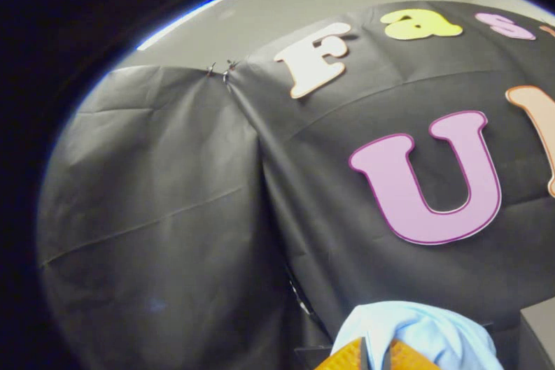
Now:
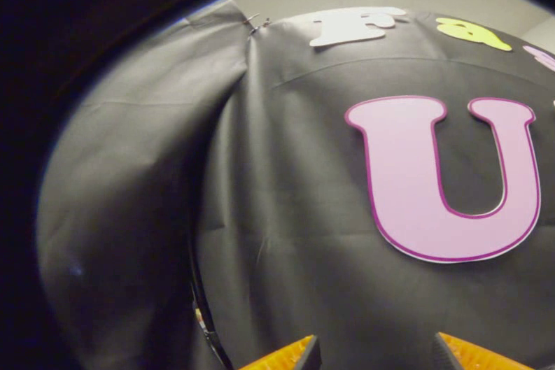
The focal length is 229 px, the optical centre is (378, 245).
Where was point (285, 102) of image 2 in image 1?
[303, 152]
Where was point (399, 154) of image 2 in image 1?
[391, 183]
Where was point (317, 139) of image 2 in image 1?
[337, 181]
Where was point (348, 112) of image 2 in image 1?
[350, 160]
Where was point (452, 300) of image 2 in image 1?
[451, 265]
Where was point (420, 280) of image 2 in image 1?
[427, 256]
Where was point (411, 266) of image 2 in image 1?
[418, 249]
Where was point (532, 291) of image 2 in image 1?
[510, 253]
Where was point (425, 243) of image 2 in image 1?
[423, 234]
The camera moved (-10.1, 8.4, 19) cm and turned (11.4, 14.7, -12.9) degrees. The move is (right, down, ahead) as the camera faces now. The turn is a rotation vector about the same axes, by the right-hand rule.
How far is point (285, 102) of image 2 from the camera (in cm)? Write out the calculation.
Same point in image 1: (303, 152)
Lens distortion: too large to triangulate
Depth by eye ≈ 30.2 cm
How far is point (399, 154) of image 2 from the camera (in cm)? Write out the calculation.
Same point in image 1: (391, 183)
Lens distortion: too large to triangulate
Depth by eye ≈ 29.2 cm
